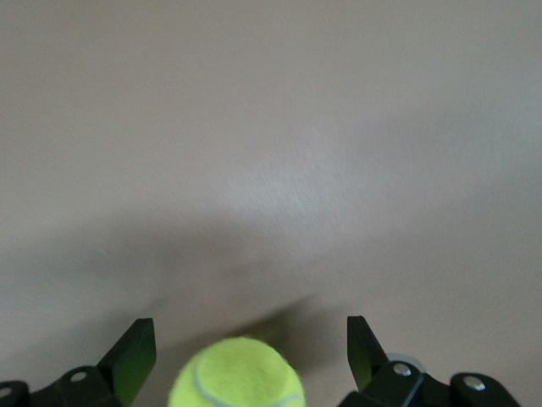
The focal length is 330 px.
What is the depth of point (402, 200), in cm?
22.0
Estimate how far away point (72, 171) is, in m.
0.196
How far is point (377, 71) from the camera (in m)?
0.224
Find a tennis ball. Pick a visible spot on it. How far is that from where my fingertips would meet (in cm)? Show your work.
Where the fingertips would meet: at (251, 324), depth ≈ 16.4 cm
Tennis ball: at (240, 372), depth ≈ 15.6 cm
Ahead = object depth - fingertip depth = 15.6 - 16.4 = -0.8 cm
Right of the fingertips ≈ -0.5 cm
Down from the fingertips ≈ 2.0 cm
Total distance = sqrt(ahead^2 + right^2 + down^2) = sqrt((-0.8)^2 + (-0.5)^2 + 2.0^2) = 2.2 cm
